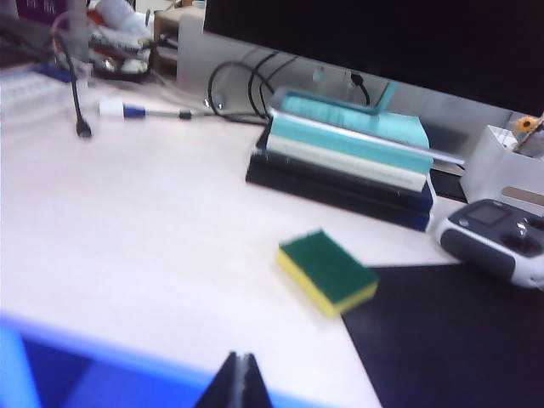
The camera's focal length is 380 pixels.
> Compare the depth of the spot at [307, 229] and the spot at [116, 78]. Which is farther? Answer in a sentence.
The spot at [116, 78] lies farther out.
> the depth at the spot at [352, 170]? Tell me briefly.
Approximately 600 mm.
> does the spot at [276, 152] sit further than 400 mm away from the lens
Reply YES or NO.
YES
> Find the distance between the spot at [358, 368] and the camera. Answer in a sentence.
I'd estimate 370 mm.
> Distance of the spot at [212, 240] from the lens? Answer in a sentence.
That's 478 mm.
> What's the distance from my viewpoint to the spot at [45, 274]? Answer in a sentence.
I'd estimate 388 mm.
